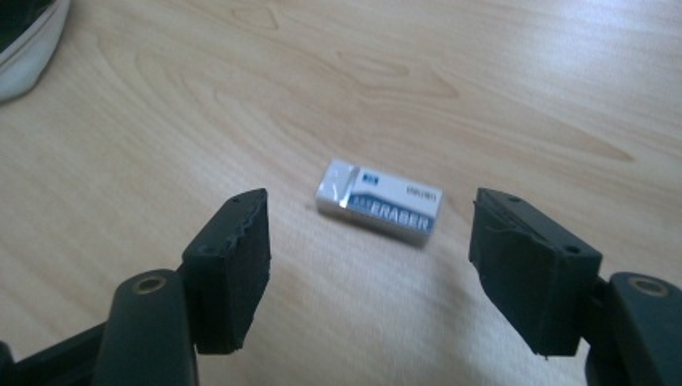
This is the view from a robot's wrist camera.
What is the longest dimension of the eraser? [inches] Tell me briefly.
Estimated 1.7 inches.
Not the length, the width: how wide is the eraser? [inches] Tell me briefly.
I'd estimate 0.8 inches.
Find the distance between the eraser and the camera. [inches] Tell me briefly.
5.0 inches, roughly.
